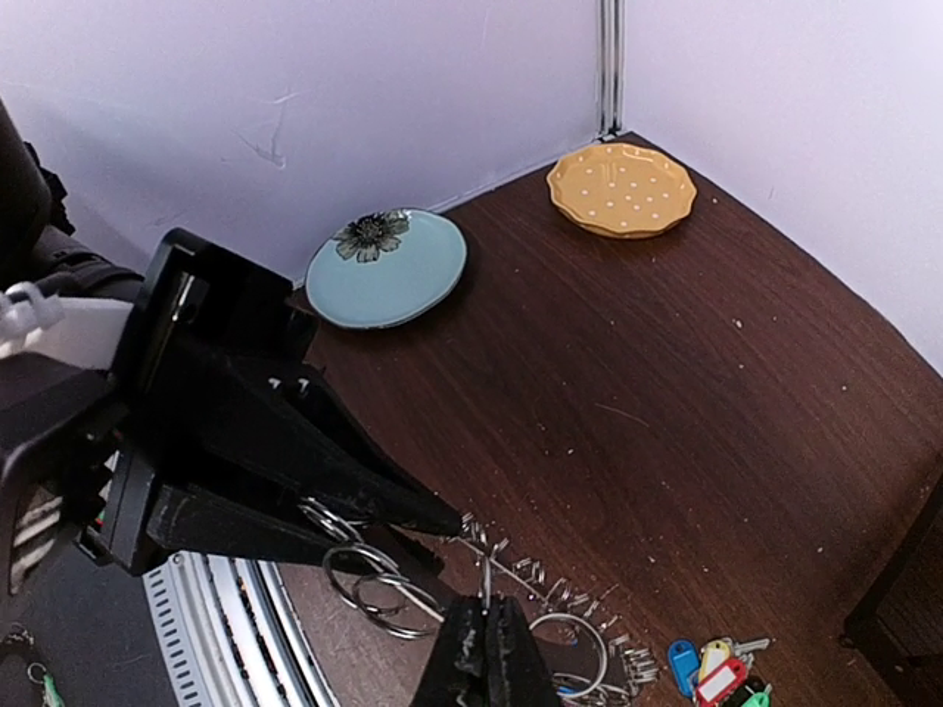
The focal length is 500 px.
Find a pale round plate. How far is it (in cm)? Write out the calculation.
Pixel: (394, 264)
Edge pixels: (313, 305), (460, 231)
Span in pixels = √((460 - 313)² + (305 - 231)²) = 165 px
Real span ≈ 19.5 cm
Depth = focal length × real span / span in pixels = 500 × 19.5 / 165 = 59.1 cm
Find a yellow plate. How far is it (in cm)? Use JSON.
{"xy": [621, 190], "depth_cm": 62.3}
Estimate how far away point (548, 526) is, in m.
0.401
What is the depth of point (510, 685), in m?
0.062
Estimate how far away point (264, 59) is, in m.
0.458
